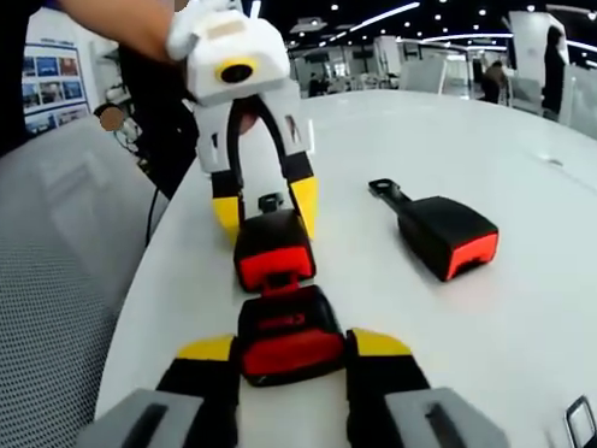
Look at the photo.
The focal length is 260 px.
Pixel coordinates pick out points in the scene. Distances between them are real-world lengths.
What distance separates the spot at pixel (395, 161) from the spot at pixel (105, 89)? Use a full sentence.
The Euclidean distance from the spot at pixel (395, 161) to the spot at pixel (105, 89) measures 258.8cm.
What depth does the camera see the spot at pixel (445, 363) at? Use a full sentence.
The distance between the lens and the spot at pixel (445, 363) is 9.6cm.
Along the viewing direction, how far away is the spot at pixel (435, 93)? Use a full sentence.
From the lens, the spot at pixel (435, 93) is about 113.4cm away.
From where the camera stands, is the spot at pixel (395, 161) or the spot at pixel (491, 260) closer? Use a full sentence.
The nearer to the camera, of the spot at pixel (395, 161) and the spot at pixel (491, 260), is the spot at pixel (491, 260).
Ranking the spot at pixel (105, 89) and the spot at pixel (288, 266) by distance from the camera, which comes out farther? Use a full sentence.
As for the spot at pixel (105, 89) and the spot at pixel (288, 266), the farther away is the spot at pixel (105, 89).
From this vantage point, how far off is the spot at pixel (291, 345)? Use a full sentence.
The spot at pixel (291, 345) is at a depth of 10.0cm.
Now find how far the spot at pixel (288, 266) is from the spot at pixel (445, 363). Use a full sentence.
The real-world distance between the spot at pixel (445, 363) and the spot at pixel (288, 266) is approximately 10.7cm.
